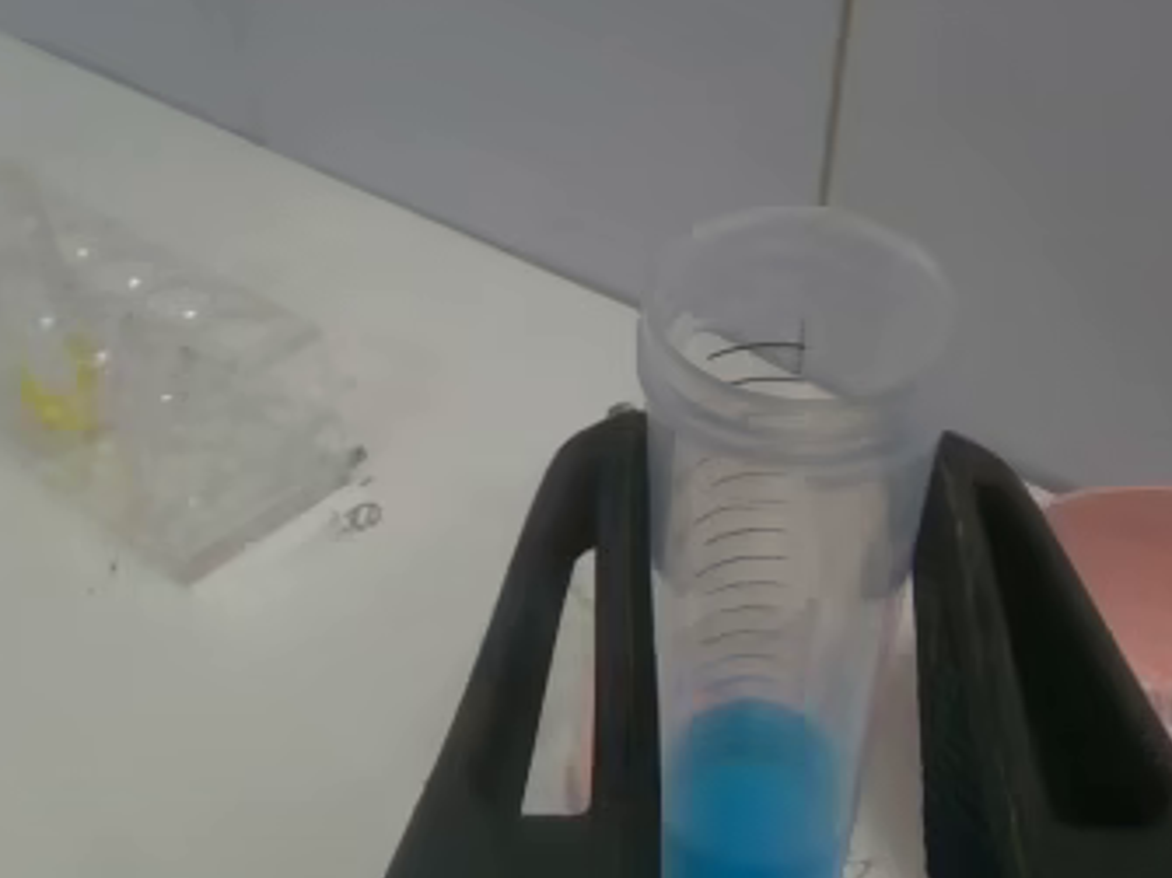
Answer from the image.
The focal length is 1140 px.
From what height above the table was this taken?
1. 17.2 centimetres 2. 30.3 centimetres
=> 2. 30.3 centimetres
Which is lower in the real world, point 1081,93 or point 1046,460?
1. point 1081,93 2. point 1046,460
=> 2. point 1046,460
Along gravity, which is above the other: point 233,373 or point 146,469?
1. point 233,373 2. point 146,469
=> 1. point 233,373
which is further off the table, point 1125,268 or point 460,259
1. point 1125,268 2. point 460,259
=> 1. point 1125,268
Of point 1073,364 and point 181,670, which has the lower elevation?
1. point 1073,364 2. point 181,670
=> 2. point 181,670
